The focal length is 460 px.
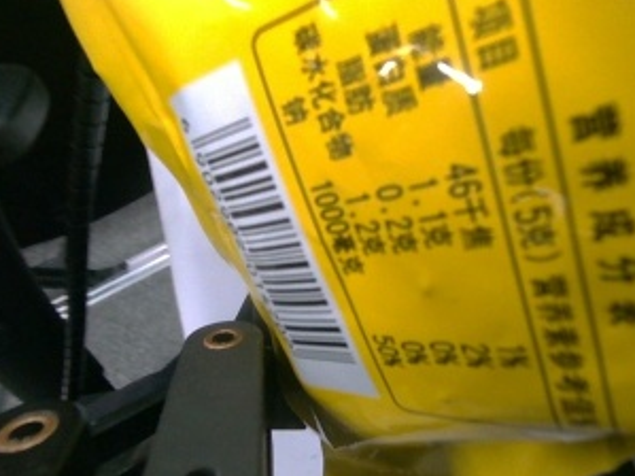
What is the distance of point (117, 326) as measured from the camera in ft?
3.98

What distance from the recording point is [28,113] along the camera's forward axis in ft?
0.73

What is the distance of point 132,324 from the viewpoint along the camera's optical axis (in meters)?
1.20

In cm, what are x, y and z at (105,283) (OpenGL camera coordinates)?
(-55.9, -12.2, -129.1)

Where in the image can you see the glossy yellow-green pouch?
(510,198)

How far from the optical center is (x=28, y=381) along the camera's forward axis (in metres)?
0.32

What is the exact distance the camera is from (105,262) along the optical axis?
52.15 inches

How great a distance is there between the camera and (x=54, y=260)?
133.3 centimetres

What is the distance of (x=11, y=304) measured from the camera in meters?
0.29

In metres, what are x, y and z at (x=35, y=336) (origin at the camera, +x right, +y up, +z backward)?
(-0.175, -0.062, -0.308)

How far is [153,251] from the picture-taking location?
1295 mm
